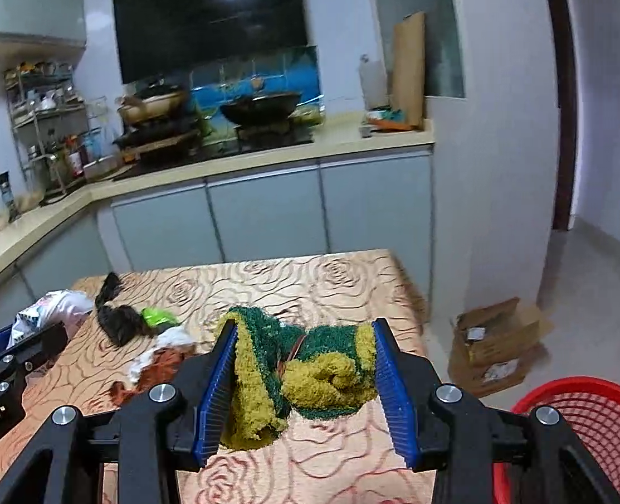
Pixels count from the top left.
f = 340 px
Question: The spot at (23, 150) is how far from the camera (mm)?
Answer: 998

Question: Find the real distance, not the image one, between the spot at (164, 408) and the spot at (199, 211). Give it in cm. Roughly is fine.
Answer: 107

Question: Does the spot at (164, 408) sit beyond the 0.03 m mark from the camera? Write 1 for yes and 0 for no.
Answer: 1

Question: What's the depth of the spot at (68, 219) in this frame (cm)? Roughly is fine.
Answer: 88

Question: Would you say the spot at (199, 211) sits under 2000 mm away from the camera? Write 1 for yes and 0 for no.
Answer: 1

